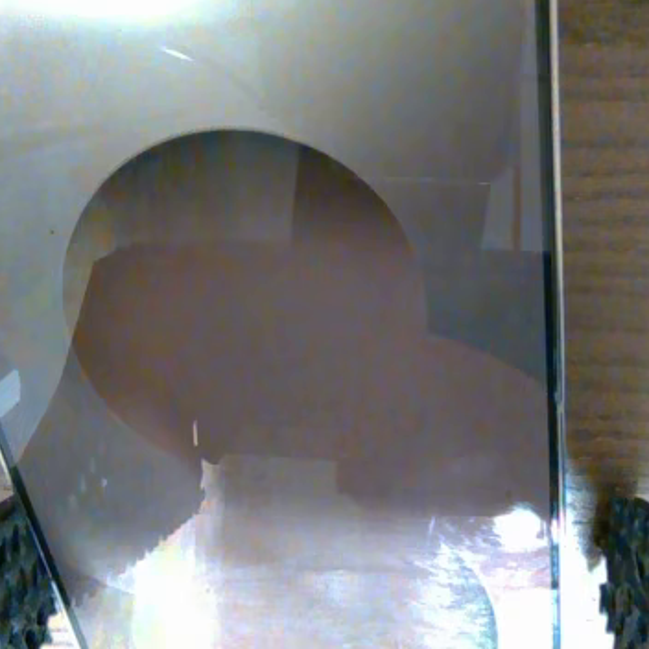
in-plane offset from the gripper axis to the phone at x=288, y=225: Left 7 millimetres and up 48 millimetres.
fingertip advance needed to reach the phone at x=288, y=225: 6 millimetres.
